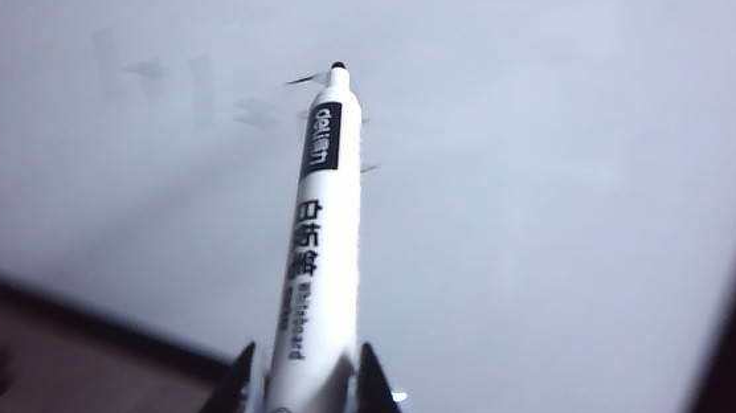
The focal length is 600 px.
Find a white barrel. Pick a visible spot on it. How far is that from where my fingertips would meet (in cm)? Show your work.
Where the fingertips would meet: at (311, 355), depth ≈ 9.6 cm
White barrel: at (314, 358), depth ≈ 9.7 cm
Forward = object depth − fingertip depth = 9.7 − 9.6 = 0.1 cm
Right of the fingertips ≈ 0.0 cm
Down from the fingertips ≈ 0.1 cm
Straight-line distance = √(forward² + right² + down²) = √(0.1² + 0.0² + 0.1²) = 0.1 cm
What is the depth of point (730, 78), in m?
0.356
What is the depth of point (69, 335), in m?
0.702
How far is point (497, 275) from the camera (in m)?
0.475
